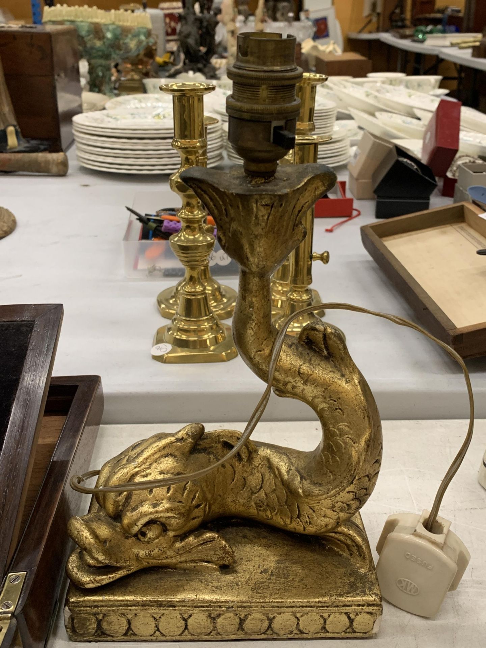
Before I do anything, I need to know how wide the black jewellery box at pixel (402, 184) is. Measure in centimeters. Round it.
roughly 8 centimeters
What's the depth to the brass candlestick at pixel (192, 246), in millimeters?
roughly 938 millimeters
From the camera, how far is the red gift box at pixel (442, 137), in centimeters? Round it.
roughly 131 centimeters
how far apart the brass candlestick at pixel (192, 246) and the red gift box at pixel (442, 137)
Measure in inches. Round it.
roughly 20 inches
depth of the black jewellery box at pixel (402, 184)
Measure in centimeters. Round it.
roughly 123 centimeters
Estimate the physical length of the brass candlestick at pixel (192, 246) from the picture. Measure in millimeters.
roughly 266 millimeters
